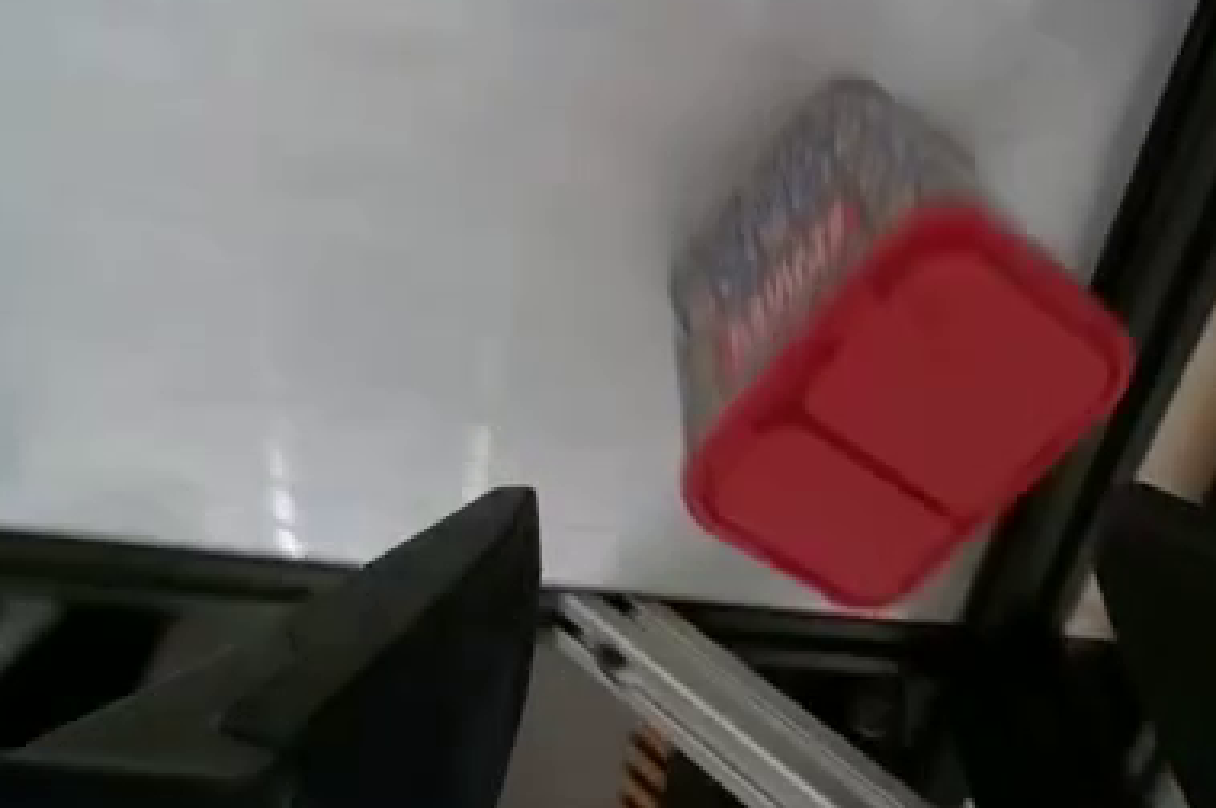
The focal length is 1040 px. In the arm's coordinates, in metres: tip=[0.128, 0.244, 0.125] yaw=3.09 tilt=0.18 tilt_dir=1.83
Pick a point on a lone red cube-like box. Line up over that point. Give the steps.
Lone red cube-like box: at (896, 399)
Spot straight below the gripper: (789, 313)
Error right in the picture ≈ 0.016 m
Error up in the picture ≈ -0.012 m
Picture right, in the arm's axes = (cos(yaw), sin(yaw)) = (cos(3.09), sin(3.09)) = (-0.999, 0.052)
Picture up, in the arm's axes = (-sin(yaw), cos(yaw)) = (-0.052, -0.999)
Move = error right × picture right + error up × picture up = 0.016 × (-0.999, 0.052) + (-0.012) × (-0.052, -0.999) = (-0.015, 0.013) m
Target = tip + move = (0.128, 0.244) + (-0.015, 0.013) = (0.113, 0.257) m
Distance to move = √((-0.015)² + 0.013²) = 0.01985 m
Lined up before the move (within 0.02 m)? 0.01985 < 0.02, so yes
